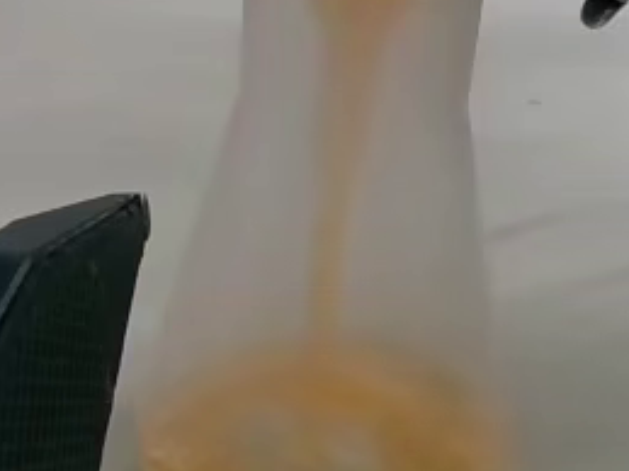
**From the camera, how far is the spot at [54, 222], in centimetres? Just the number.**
9.2

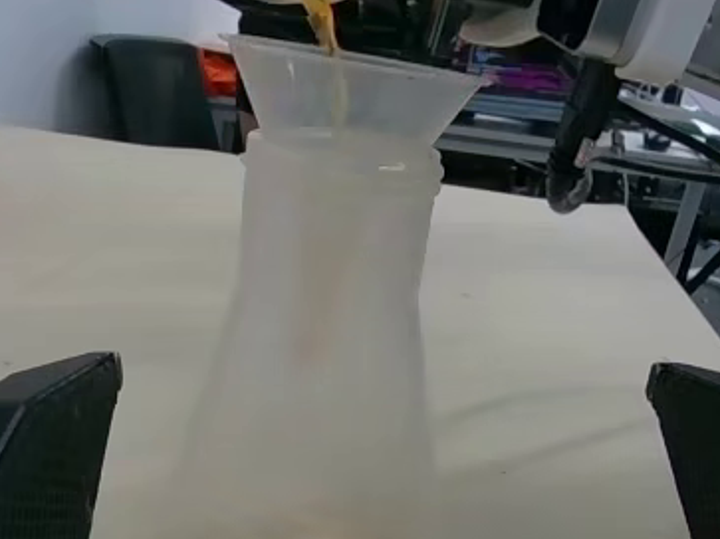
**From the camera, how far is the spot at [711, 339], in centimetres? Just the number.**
47.3

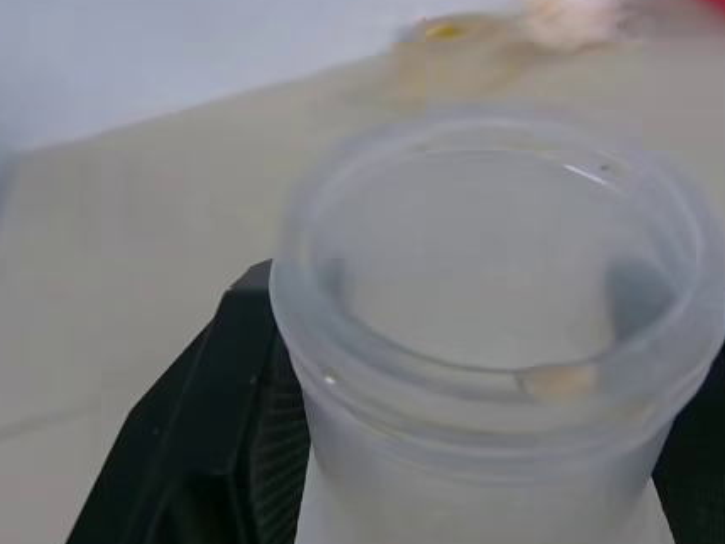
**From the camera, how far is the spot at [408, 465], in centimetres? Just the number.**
6.4

